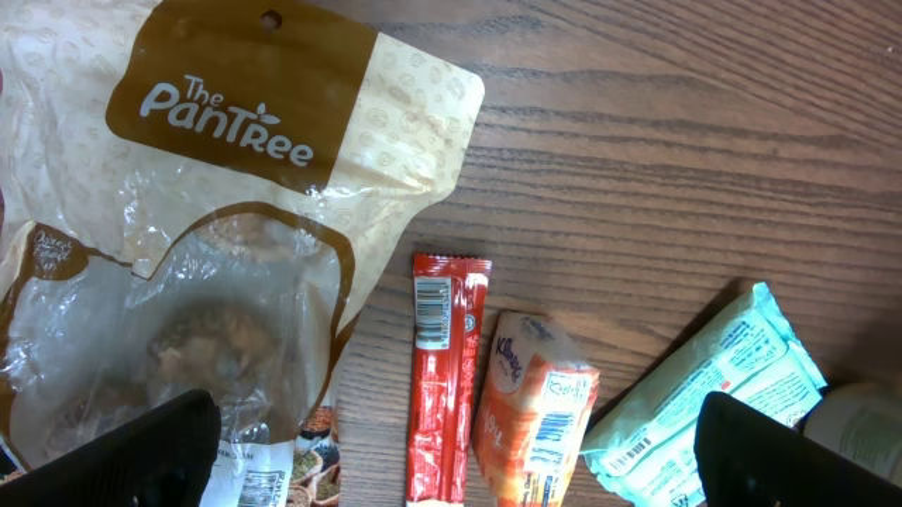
Operator: how far is the hand from the red stick pack seen at (448, 276) at the finger tips
(in inches) Answer in JSON.
Robot: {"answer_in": 4.1}
